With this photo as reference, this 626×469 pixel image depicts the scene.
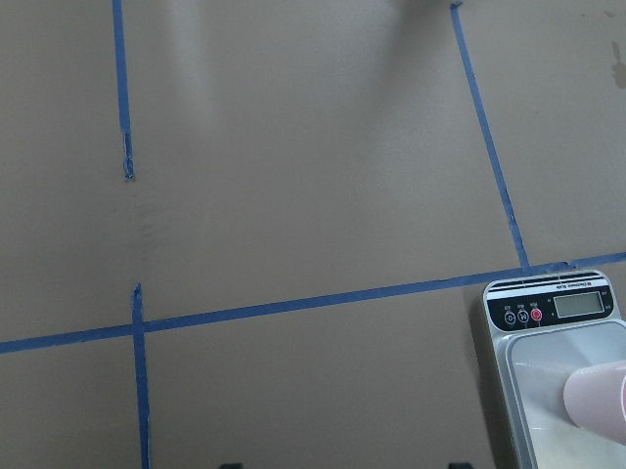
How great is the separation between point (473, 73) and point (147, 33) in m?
0.380

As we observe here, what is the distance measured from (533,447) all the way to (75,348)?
0.423 metres

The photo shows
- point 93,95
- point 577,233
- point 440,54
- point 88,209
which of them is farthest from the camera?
point 440,54

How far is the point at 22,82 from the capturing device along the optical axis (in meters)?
0.464

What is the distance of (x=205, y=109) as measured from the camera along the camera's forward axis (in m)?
0.486

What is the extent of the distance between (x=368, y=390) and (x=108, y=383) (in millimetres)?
238

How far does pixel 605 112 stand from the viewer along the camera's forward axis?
563 millimetres

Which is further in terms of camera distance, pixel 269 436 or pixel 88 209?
pixel 88 209

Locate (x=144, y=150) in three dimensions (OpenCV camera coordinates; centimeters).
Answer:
(-17.3, -8.8, 46.4)

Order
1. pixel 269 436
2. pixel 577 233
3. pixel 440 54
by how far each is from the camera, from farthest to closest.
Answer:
pixel 440 54 > pixel 577 233 > pixel 269 436

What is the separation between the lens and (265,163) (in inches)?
18.91

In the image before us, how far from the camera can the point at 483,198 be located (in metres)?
0.507

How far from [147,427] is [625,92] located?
67.2 cm

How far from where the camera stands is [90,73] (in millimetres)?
478

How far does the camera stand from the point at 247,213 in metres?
0.464

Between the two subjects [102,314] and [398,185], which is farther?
[398,185]

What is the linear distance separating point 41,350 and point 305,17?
17.65 inches

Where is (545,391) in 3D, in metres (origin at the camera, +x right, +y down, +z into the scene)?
(0.218, 0.145, 0.427)

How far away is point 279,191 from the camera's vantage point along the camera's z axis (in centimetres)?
47.4

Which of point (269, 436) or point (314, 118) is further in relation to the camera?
point (314, 118)

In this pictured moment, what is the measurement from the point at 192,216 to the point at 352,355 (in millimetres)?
209

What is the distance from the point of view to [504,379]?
1.414 ft

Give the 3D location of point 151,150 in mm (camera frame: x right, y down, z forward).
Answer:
(-166, -88, 465)
